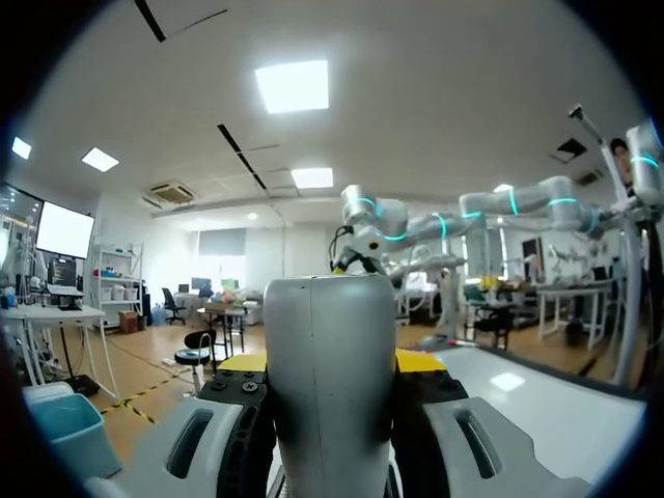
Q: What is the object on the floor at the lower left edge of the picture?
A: It's a light blue plastic bin.
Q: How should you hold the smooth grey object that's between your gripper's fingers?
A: Firmly, by its two opposite sides.
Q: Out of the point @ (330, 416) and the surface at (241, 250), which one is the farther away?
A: The surface at (241, 250).
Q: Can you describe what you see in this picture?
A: A gripper holds a smooth grey object over a white table in a bright lab, with a white robot arm with glowing blue rings, desks, chairs and shelves in the background.
